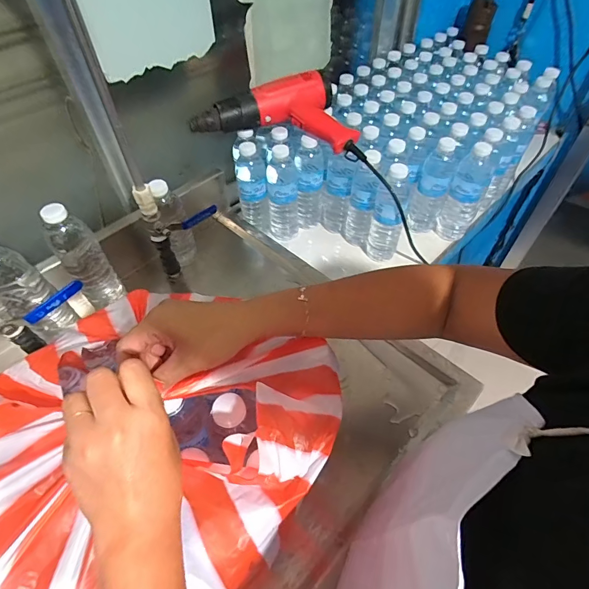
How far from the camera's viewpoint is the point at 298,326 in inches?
13.77

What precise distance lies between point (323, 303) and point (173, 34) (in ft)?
1.692

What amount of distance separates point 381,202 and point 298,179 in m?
0.171

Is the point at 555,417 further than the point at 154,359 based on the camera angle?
No

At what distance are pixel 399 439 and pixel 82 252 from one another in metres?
0.552

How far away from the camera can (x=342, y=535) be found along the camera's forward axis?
1.489 ft

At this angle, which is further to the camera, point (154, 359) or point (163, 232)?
point (163, 232)

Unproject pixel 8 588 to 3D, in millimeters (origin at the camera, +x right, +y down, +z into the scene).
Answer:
(-207, 213, 267)

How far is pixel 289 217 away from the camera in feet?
2.660

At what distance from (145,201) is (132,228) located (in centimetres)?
15.6

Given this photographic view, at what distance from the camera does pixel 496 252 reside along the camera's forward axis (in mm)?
1394

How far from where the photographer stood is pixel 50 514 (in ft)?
0.946

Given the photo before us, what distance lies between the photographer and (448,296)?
0.366 meters

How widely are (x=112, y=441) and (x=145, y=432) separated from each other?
0.020 m

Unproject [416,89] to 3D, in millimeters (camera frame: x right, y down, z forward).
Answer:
(274, -461, 833)

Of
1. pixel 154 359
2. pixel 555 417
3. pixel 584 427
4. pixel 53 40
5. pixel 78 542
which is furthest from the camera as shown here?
pixel 53 40

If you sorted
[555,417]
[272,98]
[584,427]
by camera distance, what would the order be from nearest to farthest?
[584,427]
[555,417]
[272,98]

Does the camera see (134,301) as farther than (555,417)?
Yes

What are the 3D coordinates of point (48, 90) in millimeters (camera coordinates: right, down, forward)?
(-466, -387, 702)

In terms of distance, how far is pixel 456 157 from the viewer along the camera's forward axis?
0.753 meters

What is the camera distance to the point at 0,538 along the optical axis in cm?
28.6

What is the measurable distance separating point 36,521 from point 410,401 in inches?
18.02

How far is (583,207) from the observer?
6.653ft
